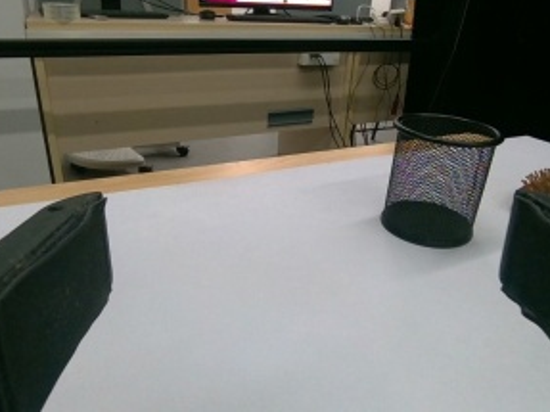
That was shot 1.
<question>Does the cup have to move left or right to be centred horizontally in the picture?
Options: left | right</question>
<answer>left</answer>
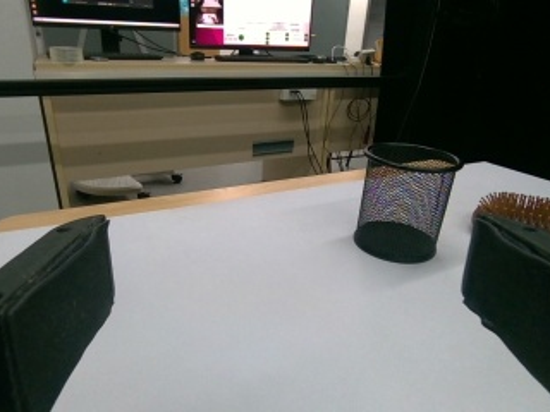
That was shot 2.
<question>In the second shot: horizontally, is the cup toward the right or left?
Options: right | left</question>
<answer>right</answer>
